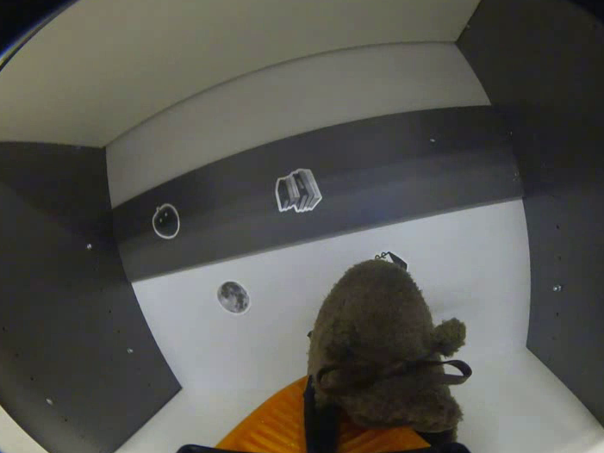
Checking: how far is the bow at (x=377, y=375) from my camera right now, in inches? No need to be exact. About 4 inches.
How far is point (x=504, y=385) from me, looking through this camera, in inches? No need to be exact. About 7 inches.
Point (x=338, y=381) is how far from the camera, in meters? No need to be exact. About 0.10 meters.
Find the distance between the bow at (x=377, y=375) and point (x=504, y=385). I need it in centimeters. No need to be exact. About 24 centimeters.
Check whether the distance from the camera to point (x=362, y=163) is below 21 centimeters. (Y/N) N.
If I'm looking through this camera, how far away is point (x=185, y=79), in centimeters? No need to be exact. About 26 centimeters.
